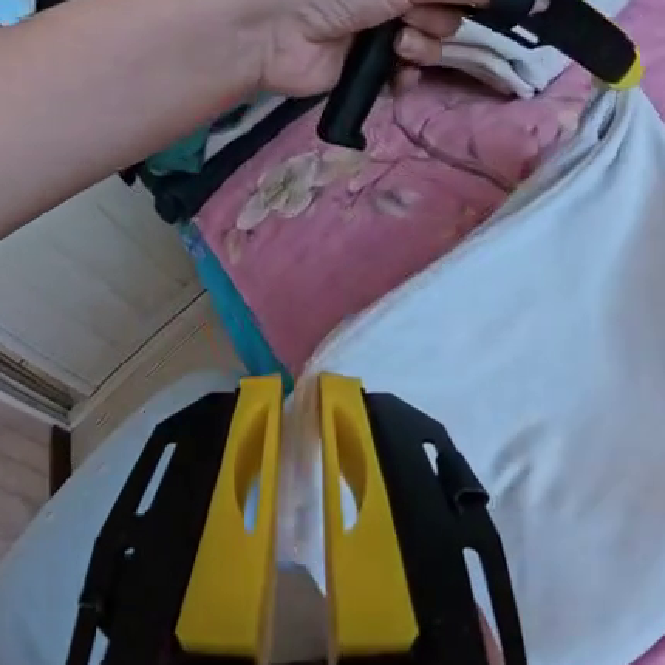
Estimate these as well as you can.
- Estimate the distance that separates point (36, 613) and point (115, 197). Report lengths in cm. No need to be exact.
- 123 centimeters
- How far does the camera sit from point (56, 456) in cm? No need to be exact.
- 137 centimeters
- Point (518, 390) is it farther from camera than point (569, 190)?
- No
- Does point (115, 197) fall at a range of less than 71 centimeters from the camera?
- No
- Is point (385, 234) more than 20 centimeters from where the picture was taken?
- Yes
